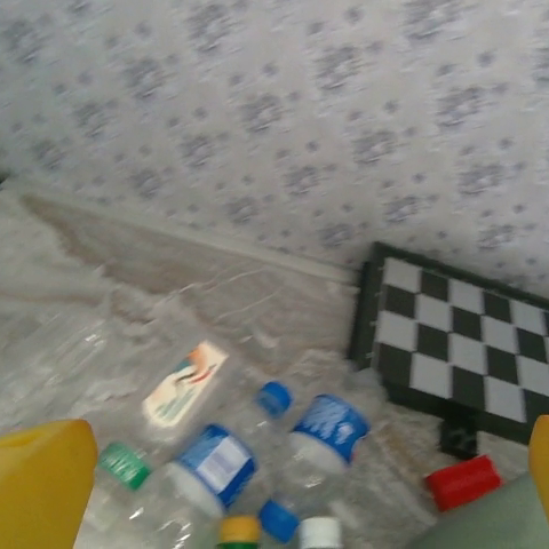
To move the checkered board @ (454, 340) toward the frame edge it is already nearest, should the wrist yaw right or left?
left
Could the gripper sweep through the whole right half of the photo and hit the checkered board @ (454, 340)?
yes
